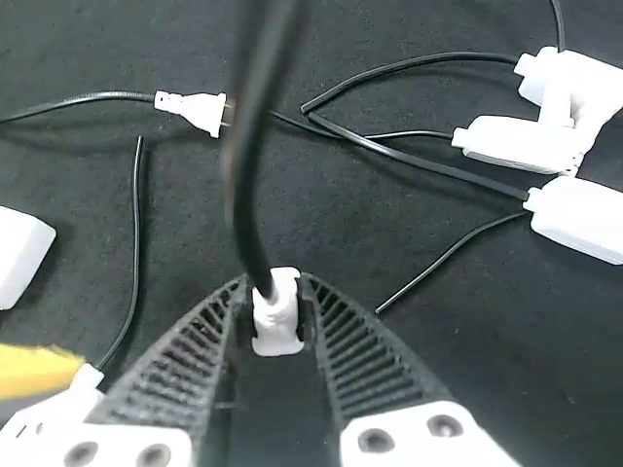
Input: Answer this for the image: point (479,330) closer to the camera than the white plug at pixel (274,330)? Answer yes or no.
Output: no
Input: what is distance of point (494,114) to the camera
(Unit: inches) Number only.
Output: 9.9
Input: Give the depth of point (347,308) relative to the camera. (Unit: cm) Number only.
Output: 11.3
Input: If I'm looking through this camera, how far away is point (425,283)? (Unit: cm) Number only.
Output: 22.3
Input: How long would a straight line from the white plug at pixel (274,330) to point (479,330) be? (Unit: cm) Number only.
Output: 12.9
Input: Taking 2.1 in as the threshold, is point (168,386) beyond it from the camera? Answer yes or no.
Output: yes
